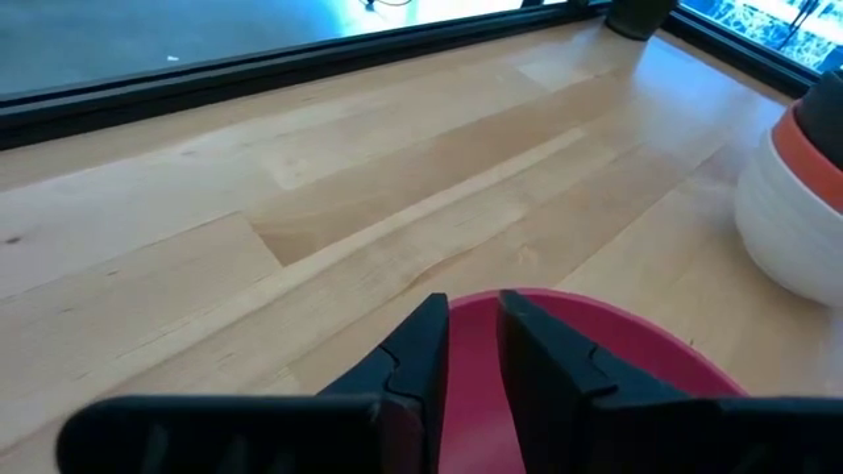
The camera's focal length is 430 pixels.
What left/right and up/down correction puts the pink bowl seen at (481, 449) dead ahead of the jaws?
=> 12 millimetres to the right / 78 millimetres down
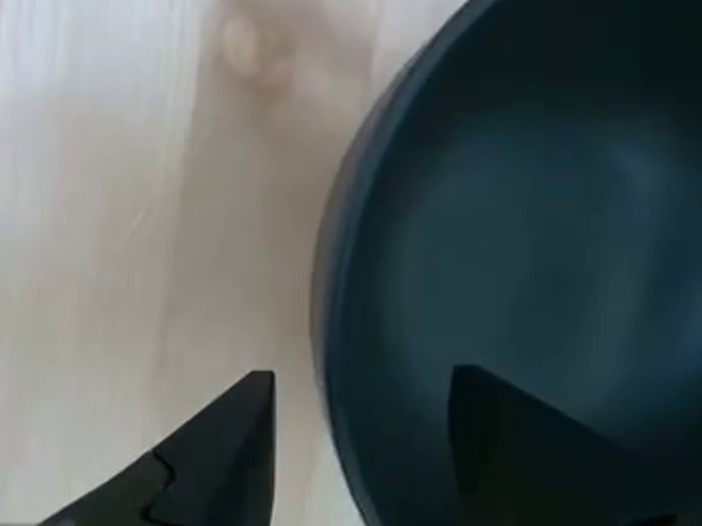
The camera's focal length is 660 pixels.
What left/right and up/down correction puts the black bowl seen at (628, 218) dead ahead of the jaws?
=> 87 millimetres to the right / 10 millimetres up
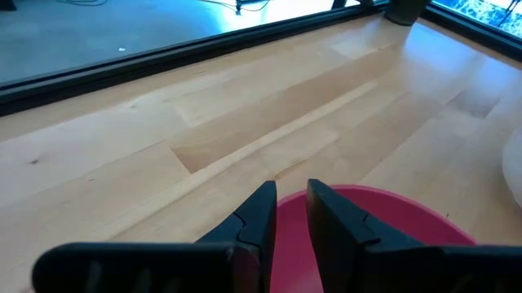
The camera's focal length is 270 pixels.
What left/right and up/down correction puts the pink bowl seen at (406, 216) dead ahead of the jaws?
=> 67 millimetres to the right / 27 millimetres down
